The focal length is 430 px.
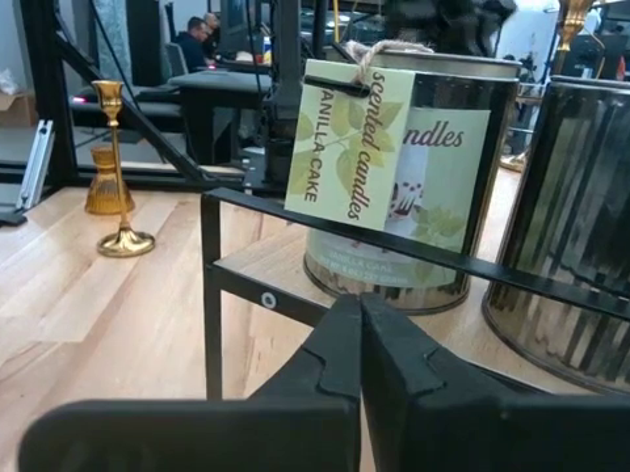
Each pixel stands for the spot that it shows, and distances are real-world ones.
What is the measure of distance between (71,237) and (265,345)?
1.079 feet

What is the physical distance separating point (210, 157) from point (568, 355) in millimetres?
1195

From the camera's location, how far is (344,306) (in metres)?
0.09

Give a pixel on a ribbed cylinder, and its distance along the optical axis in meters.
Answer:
[617,223], 0.123 meters

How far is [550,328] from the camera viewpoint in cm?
14.0

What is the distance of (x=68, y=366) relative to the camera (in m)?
0.33

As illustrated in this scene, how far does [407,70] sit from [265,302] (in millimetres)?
107

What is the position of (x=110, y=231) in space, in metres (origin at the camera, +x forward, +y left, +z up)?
(0.566, 0.271, 0.006)

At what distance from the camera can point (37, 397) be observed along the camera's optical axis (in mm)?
300

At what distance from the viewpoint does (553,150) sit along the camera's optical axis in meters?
0.13

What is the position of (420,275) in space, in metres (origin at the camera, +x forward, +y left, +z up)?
(0.159, -0.040, -0.015)

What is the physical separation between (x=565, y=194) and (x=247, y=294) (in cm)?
12.7

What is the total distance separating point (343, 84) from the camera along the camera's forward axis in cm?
13.1

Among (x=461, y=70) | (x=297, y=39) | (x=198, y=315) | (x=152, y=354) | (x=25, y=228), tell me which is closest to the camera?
(x=461, y=70)

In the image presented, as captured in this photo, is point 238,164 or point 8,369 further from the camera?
point 238,164

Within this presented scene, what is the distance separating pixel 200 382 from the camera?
32.6cm

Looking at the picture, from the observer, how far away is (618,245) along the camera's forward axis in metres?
0.12

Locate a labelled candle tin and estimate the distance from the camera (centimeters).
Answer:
[408,171], 13.9 centimeters

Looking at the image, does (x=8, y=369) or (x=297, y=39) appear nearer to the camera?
(x=8, y=369)
